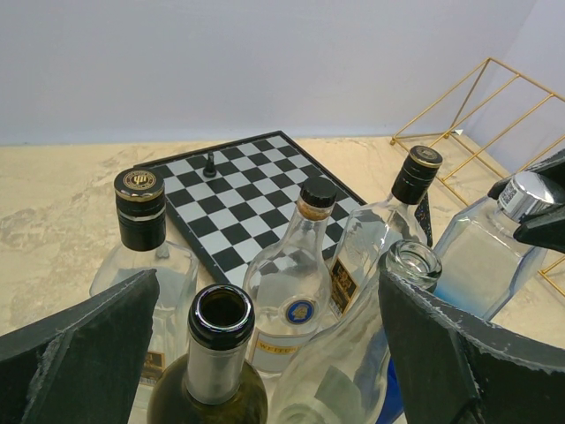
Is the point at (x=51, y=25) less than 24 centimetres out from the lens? no
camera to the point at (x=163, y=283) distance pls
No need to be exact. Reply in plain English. The scene depth at the point at (x=163, y=283) is 27 centimetres.
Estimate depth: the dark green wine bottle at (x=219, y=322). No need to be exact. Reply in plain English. As far as I can tell, the dark green wine bottle at (x=219, y=322) is 17 centimetres from the camera.
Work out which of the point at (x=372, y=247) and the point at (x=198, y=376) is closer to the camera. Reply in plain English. Of the point at (x=372, y=247) and the point at (x=198, y=376), nearest the camera position is the point at (x=198, y=376).
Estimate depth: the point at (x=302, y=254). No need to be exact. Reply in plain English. The distance from the camera to the point at (x=302, y=254) comes out to 33 centimetres.
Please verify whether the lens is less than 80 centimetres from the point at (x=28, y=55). yes
